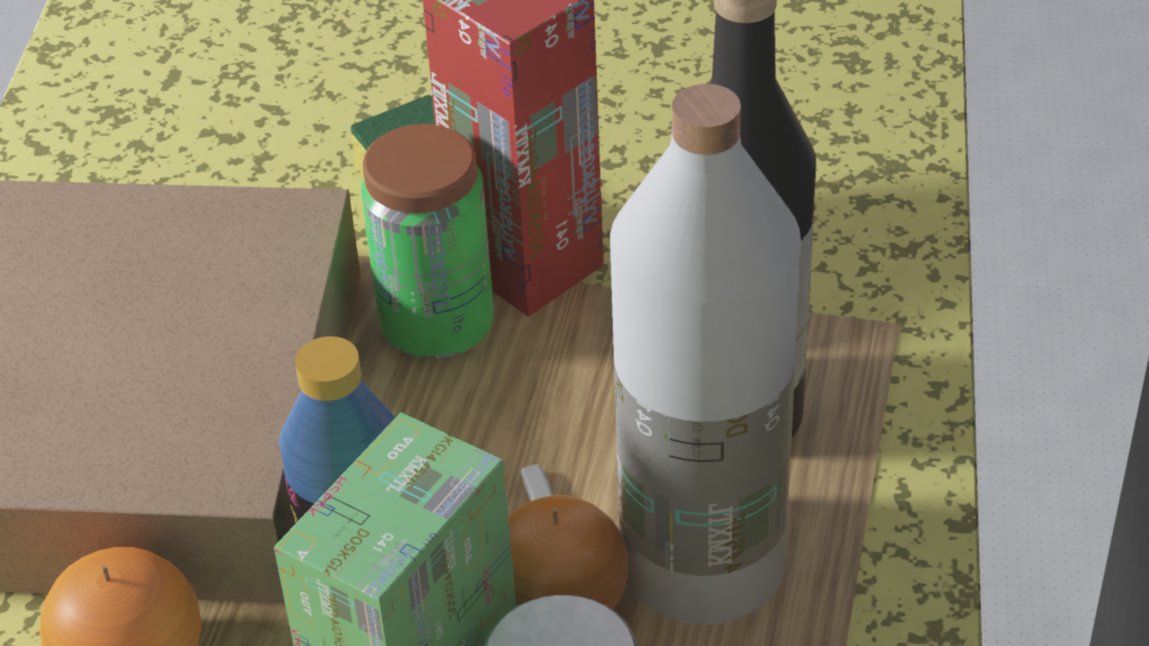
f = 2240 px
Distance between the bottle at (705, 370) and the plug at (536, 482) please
0.2 meters
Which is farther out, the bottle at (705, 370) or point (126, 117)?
Point (126, 117)
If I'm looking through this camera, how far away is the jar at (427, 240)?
1.2 meters
